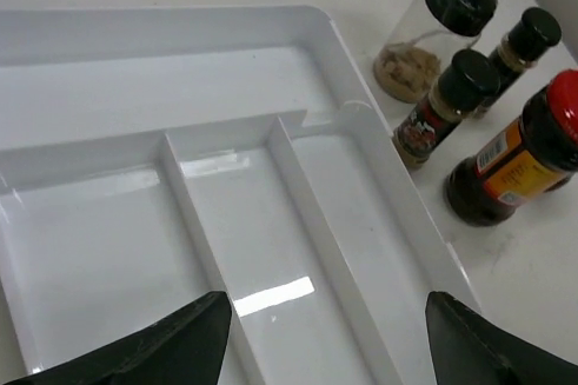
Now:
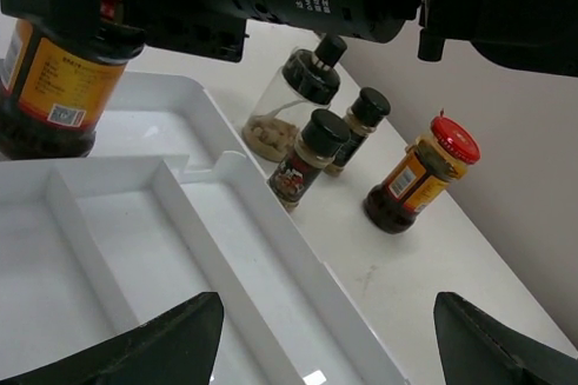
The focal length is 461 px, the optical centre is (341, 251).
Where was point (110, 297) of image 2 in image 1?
[212, 275]
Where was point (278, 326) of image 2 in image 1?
[386, 308]
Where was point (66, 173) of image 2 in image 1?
[174, 140]
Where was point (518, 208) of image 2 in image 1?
out of view
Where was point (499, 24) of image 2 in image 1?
moved
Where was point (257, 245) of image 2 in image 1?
[374, 210]
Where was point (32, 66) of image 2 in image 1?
moved
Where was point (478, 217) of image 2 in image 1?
out of view
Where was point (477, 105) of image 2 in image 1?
out of view
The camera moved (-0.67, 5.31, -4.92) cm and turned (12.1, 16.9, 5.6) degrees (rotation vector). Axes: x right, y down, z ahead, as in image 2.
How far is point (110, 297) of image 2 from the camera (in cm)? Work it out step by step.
In image 1: (212, 275)
Lens distortion: small
Without the rotation = (212, 275) rotated by (-12.1, -16.9, -5.6) degrees = (46, 409)
Shift in y = 409 − 297 = 112 px
Pixels from centre = 409 − 251 = 158 px
Depth = (focal length × move down − pixels from centre × move ahead) / shift = (461 × 5.31 − 158 × (-4.92)) / 112 = (2447.91 − (-777.36)) / 112 = 3225.27 / 112 = 28.8 cm
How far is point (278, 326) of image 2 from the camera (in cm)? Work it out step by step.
In image 1: (386, 308)
Lens distortion: small
Without the rotation = (386, 308) rotated by (-12.1, -16.9, -5.6) degrees = (258, 415)
Shift in y = 415 − 326 = 89 px
Pixels from centre = 415 − 251 = 164 px
Depth = (focal length × move down − pixels from centre × move ahead) / shift = (461 × 5.31 − 164 × (-4.92)) / 89 = (2447.91 − (-806.88)) / 89 = 3254.79 / 89 = 36.6 cm
